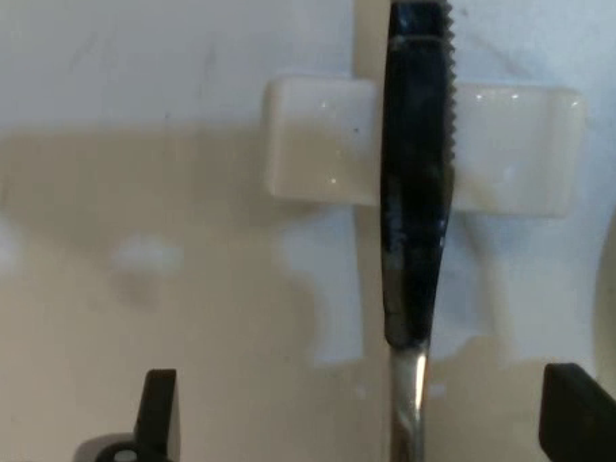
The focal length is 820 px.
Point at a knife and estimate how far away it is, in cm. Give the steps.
Pixel: (417, 176)
Edge pixels: (381, 220), (447, 222)
Span in pixels = √((447 - 381)² + (222 - 220)²) = 66 px
True span ≈ 1.6 cm
Depth = focal length × true span / span in pixels = 820 × 1.6 / 66 = 19.9 cm
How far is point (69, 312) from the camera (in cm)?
23.8
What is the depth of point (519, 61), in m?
0.212
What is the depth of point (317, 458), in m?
0.234
